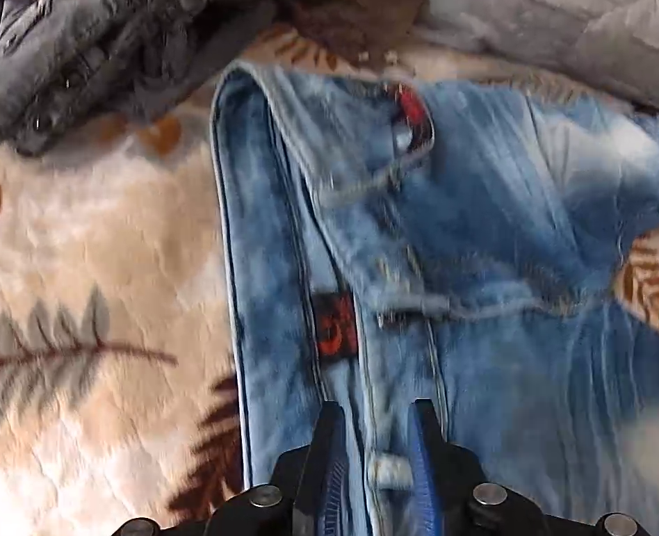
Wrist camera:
- Next: depth of pixel (21, 139) minus depth of pixel (486, 492). Tell me briefly.
- Estimated 12.9 cm.
- Need to know the nearer one: pixel (396, 446) or pixel (338, 19). Tell me briefly.
- Pixel (396, 446) is nearer.
- Tell me the distance from the viewpoint to pixel (394, 427). Tell me briefly.
- I'd estimate 16.9 cm.
- Work out how far pixel (138, 480) is from the camera's viewpoint. Tell me briefly.
- It's roughly 14.1 cm from the lens.
- Camera distance of pixel (33, 387)? Tell me briefly.
- Looks like 14.5 cm.
- Say how far pixel (394, 427) is from pixel (338, 19). Tell me briefly.
- I'd say 29.3 cm.
